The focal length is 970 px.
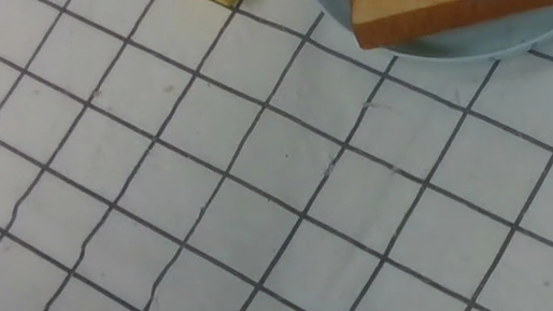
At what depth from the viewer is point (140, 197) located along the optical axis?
51.5 centimetres

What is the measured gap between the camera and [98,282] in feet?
1.66

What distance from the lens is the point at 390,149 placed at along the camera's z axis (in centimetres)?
46.7

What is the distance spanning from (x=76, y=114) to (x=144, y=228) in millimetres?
83

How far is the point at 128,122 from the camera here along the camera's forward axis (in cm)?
53.6

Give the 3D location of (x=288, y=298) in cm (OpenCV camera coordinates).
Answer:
(0.5, 6.7, 45.9)

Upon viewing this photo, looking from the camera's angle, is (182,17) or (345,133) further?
(182,17)

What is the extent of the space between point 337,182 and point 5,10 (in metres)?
0.24

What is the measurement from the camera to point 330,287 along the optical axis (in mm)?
453

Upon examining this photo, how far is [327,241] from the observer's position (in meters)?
0.46

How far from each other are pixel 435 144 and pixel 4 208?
23.5 centimetres

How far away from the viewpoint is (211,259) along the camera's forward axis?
483mm

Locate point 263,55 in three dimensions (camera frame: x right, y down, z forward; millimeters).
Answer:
(-6, -51, 517)

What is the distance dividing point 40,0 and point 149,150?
0.12 m

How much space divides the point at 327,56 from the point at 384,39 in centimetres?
4.7

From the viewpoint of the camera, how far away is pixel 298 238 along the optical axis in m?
0.47

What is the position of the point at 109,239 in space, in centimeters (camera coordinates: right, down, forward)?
(-8.3, 4.3, 51.3)

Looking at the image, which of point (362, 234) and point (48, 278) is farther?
point (48, 278)

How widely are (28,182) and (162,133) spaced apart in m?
0.08

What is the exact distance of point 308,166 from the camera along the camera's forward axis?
1.581 ft

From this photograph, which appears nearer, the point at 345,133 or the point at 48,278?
the point at 345,133
